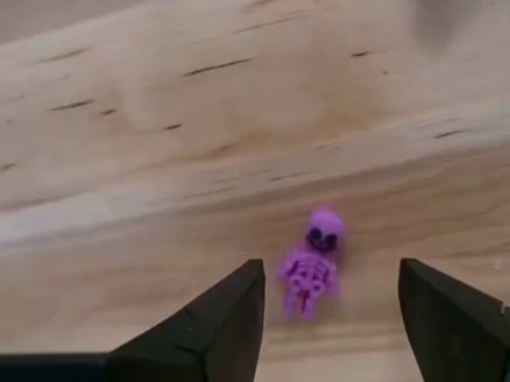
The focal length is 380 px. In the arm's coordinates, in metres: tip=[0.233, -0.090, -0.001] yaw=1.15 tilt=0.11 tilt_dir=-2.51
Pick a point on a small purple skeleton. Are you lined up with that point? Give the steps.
Small purple skeleton: at (316, 262)
Where the gripper would land: (338, 257)
Gap right in the image ≈ -0.007 m
Gap up in the image ≈ -0.002 m
Image right, in the arm's axes = (cos(yaw), sin(yaw)) = (cos(1.15), sin(1.15)) = (0.408, 0.913)
Image up, in the arm's axes = (-sin(yaw), cos(yaw)) = (-0.913, 0.408)
Move = gap right · image right + gap up · image up = -0.007 · (0.408, 0.913) + (-0.002) · (-0.913, 0.408) = (-0.001, -0.007) m
New position = tip + move = (0.233, -0.090) + (-0.001, -0.007) = (0.232, -0.097) m
Length of the move = √((-0.001)² + (-0.007)²) = 0.007 m
Lined up (within 0.02 m)? 0.007 < 0.02, so yes
